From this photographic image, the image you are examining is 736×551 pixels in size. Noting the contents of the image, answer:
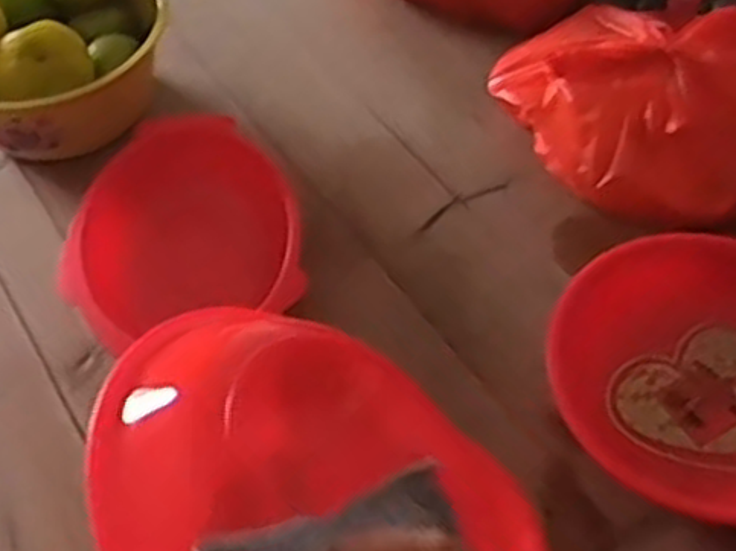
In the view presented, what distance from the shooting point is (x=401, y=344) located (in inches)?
26.05

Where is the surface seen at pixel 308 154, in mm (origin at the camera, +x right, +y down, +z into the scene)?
(-45, -92, 769)

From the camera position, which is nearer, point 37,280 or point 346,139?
point 37,280

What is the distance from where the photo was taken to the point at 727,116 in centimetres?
66.3

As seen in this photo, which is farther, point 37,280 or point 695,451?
point 37,280

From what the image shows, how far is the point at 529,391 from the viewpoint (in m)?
0.636

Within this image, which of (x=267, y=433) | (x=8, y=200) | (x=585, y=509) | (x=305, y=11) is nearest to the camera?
(x=267, y=433)

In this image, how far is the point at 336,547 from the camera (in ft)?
1.193

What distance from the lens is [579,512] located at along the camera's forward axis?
0.593 m

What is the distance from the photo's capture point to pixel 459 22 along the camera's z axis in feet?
2.715

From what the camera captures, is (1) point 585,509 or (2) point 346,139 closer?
(1) point 585,509

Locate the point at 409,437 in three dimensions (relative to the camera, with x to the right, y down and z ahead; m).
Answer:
(0.018, 0.069, 0.445)

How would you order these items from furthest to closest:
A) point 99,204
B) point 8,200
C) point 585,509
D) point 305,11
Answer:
point 305,11
point 8,200
point 99,204
point 585,509

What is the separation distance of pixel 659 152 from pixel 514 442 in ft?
0.715

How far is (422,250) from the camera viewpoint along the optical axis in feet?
2.293

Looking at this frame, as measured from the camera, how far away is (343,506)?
1.293 ft

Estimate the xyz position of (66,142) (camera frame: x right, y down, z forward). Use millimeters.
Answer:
(-215, -96, 727)

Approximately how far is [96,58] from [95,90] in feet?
0.143

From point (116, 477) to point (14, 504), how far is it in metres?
0.261

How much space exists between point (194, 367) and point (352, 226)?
0.319 meters

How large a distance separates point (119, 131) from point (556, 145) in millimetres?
317

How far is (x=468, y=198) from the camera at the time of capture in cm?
72.8

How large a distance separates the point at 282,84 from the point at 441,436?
43.3cm
